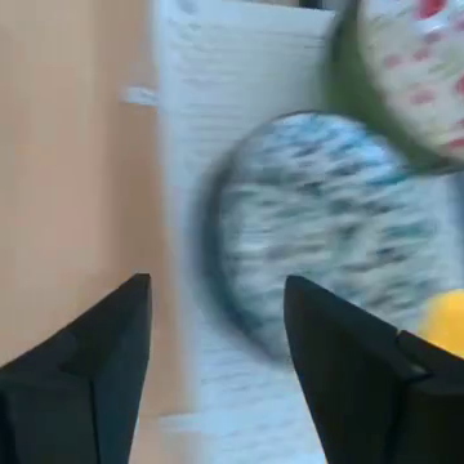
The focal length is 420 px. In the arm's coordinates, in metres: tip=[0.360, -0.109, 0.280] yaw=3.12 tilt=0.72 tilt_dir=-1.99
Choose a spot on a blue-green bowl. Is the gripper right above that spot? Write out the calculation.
Blue-green bowl: at (334, 232)
Where the gripper would land: (85, 343)
Error right in the picture ~ 0.148 m
Error up in the picture ~ 0.072 m
Picture right, in the arm's axes = (cos(yaw), sin(yaw)) = (cos(3.12), sin(3.12)) = (-1.000, 0.022)
Picture up, in the arm's axes = (-sin(yaw), cos(yaw)) = (-0.022, -1.000)
Move = error right * picture right + error up * picture up = 0.148 * (-1.000, 0.022) + 0.072 * (-0.022, -1.000) = (-0.150, -0.069) m
New position = tip + move = (0.360, -0.109) + (-0.150, -0.069) = (0.210, -0.178) m
Length of the move = sqrt((-0.150)**2 + (-0.069)**2) = 0.165 m
Lined up (within 0.02 m)? 0.165 >= 0.02, so no
